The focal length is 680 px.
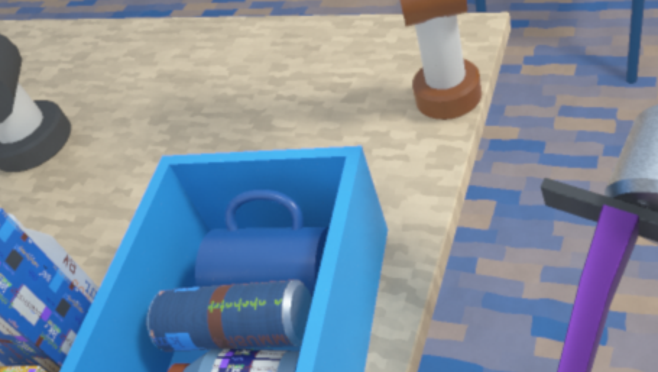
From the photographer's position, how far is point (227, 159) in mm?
633

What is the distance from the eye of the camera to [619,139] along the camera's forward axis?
1.599 metres

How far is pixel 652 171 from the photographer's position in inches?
11.01

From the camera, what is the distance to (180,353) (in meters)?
0.645

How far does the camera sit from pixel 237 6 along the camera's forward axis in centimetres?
248.2

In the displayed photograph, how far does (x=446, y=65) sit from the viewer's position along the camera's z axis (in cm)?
72.9

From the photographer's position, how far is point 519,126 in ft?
5.624

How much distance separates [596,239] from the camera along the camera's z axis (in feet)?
0.969

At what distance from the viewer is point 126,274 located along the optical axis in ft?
1.909
